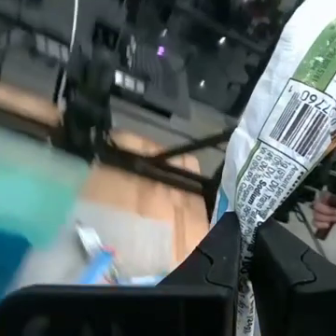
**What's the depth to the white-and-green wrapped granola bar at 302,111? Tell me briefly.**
It's 87 mm away.

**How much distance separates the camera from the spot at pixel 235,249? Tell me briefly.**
Maybe 73 mm.

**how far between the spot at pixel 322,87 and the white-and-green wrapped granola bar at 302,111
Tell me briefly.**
Straight line: 9 mm.

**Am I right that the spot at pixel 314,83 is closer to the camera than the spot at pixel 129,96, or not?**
Yes

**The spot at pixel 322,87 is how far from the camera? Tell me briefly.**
It's 86 mm away.

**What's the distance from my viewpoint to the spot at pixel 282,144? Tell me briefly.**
88 mm or so.

